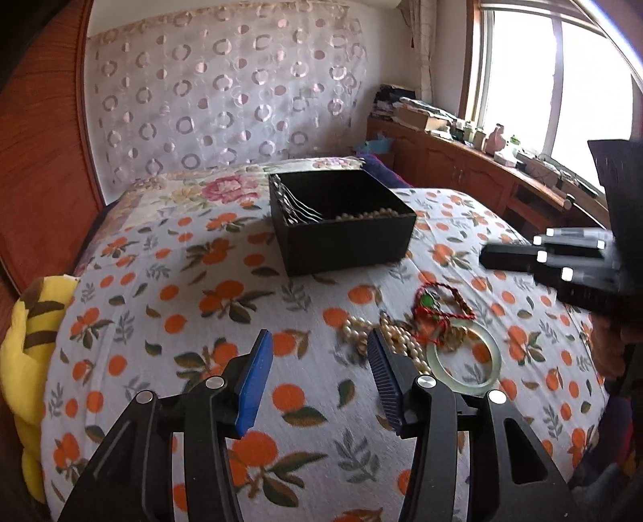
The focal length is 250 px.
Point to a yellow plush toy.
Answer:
(24, 361)

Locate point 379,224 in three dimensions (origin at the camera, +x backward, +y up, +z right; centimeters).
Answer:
(-21.4, 4.3, 5.2)

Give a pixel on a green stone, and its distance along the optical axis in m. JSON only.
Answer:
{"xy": [428, 302], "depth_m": 0.208}

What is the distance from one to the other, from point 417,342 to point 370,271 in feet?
0.291

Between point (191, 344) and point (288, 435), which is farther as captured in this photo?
point (191, 344)

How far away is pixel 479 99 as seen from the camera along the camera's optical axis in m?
1.302

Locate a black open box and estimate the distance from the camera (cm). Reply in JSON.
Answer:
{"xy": [342, 224], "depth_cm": 20.3}

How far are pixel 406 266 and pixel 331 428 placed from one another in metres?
0.180

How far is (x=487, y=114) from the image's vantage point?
132.2 cm

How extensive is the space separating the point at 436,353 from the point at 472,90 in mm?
2166

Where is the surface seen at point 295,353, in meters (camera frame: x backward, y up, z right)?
(-0.172, -0.058, -0.019)

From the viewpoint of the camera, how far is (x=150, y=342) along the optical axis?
163mm

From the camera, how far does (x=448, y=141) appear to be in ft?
4.205

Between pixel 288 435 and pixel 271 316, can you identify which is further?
pixel 271 316

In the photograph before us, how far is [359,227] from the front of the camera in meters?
0.210

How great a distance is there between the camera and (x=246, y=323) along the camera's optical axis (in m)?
0.188

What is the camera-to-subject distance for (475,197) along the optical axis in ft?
4.032

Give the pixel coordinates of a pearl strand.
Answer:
(370, 214)

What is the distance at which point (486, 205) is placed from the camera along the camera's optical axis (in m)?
1.170

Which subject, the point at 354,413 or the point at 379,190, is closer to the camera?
the point at 354,413

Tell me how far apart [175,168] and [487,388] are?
87.85 inches

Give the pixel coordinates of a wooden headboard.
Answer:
(36, 180)

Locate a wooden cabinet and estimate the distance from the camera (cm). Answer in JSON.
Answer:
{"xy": [462, 164], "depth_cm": 123.7}
